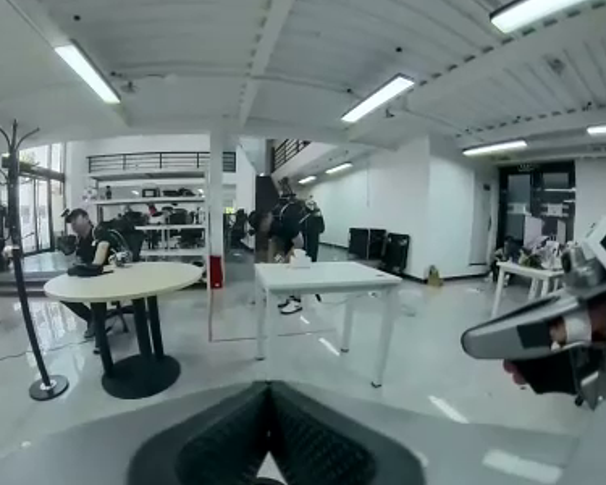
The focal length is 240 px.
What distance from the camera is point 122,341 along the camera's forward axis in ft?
5.45

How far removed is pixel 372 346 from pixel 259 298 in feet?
3.50

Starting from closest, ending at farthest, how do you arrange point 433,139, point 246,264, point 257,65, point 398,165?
point 257,65, point 433,139, point 398,165, point 246,264

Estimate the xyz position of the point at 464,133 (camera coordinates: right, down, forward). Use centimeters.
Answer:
(281.5, -192.6, 382.4)

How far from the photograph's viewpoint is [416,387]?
1.40 meters

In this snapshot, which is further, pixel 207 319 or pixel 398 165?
pixel 398 165

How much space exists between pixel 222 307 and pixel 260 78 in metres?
2.62

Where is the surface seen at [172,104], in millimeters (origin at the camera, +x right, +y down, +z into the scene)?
(-1808, -2045, 3022)

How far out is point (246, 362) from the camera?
1.62 m

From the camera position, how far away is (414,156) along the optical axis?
4.33 metres

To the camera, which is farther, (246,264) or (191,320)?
(246,264)

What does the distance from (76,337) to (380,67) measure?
13.499 ft

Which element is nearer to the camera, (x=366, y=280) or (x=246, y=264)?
(x=366, y=280)

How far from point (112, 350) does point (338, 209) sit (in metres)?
5.69

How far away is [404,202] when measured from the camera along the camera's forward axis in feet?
14.94

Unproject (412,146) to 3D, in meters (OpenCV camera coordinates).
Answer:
(2.045, -1.796, 4.345)

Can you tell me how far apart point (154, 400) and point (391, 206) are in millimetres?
4852

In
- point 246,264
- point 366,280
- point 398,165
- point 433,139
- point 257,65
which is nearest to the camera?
point 366,280

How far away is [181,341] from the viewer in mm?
1828

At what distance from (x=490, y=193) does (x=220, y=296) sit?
594.1 cm

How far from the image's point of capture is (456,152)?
437.0cm

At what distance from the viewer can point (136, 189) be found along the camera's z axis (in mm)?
3453

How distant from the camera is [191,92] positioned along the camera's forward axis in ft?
9.27
